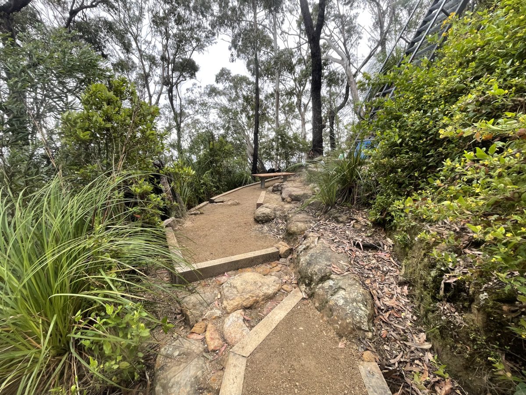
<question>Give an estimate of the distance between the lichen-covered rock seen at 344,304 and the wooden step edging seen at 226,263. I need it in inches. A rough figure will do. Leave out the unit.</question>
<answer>54</answer>
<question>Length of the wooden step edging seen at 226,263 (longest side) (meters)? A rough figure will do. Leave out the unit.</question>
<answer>1.23</answer>
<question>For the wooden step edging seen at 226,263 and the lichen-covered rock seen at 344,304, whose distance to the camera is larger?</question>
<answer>wooden step edging</answer>
